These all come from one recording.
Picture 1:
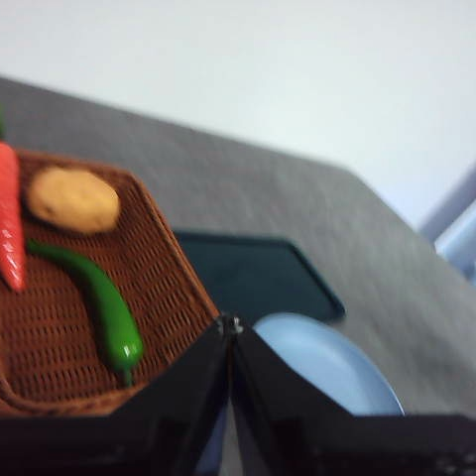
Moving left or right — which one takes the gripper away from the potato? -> right
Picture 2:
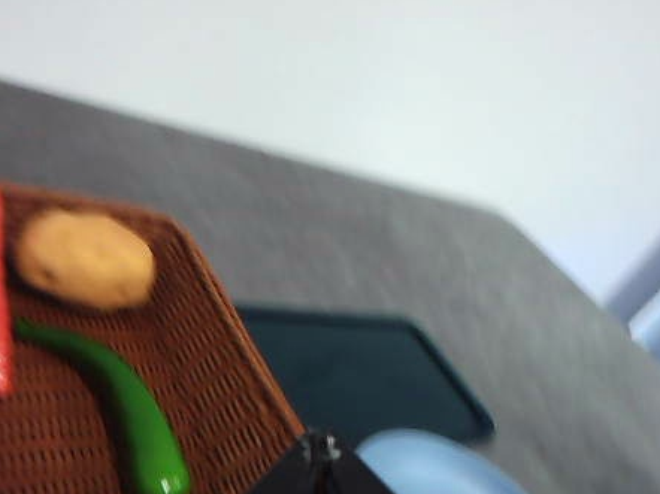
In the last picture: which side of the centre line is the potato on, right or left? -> left
